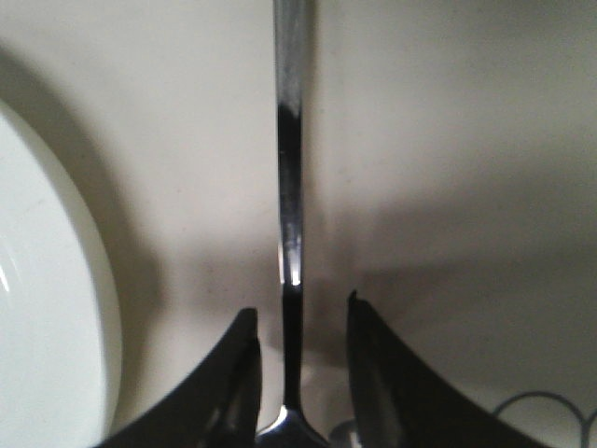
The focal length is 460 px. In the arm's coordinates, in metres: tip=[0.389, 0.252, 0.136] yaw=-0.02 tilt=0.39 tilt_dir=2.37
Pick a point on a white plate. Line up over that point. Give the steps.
White plate: pixel (59, 305)
Going straight down, the gripper lands at: (321, 321)
Gap right in the picture ≈ -0.084 m
Gap up in the picture ≈ 0.001 m
Picture right, in the arm's axes = (cos(yaw), sin(yaw)) = (cos(-0.02), sin(-0.02)) = (1.000, -0.020)
Picture up, in the arm's axes = (-sin(yaw), cos(yaw)) = (0.020, 1.000)
Move = gap right × picture right + gap up × picture up = -0.084 × (1.000, -0.020) + 0.001 × (0.020, 1.000) = (-0.084, 0.003) m
New position = tip + move = (0.389, 0.252) + (-0.084, 0.003) = (0.305, 0.255) m
Distance to move = √((-0.084)² + 0.003²) = 0.084 m
Lined up to begin with (within 0.02 m)? 0.084 ≥ 0.02, so no
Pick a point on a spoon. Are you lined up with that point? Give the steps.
Spoon: pixel (291, 429)
Going straight down, the gripper lands at: (321, 321)
Gap right in the picture ≈ -0.008 m
Gap up in the picture ≈ -0.031 m
Picture right, in the arm's axes = (cos(yaw), sin(yaw)) = (cos(-0.02), sin(-0.02)) = (1.000, -0.020)
Picture up, in the arm's axes = (-sin(yaw), cos(yaw)) = (0.020, 1.000)
Move = gap right × picture right + gap up × picture up = -0.008 × (1.000, -0.020) + (-0.031) × (0.020, 1.000) = (-0.009, -0.031) m
New position = tip + move = (0.389, 0.252) + (-0.009, -0.031) = (0.380, 0.221) m
Distance to move = √((-0.009)² + (-0.031)²) = 0.032 m
Lined up (within 0.02 m)? 0.032 ≥ 0.02, so no
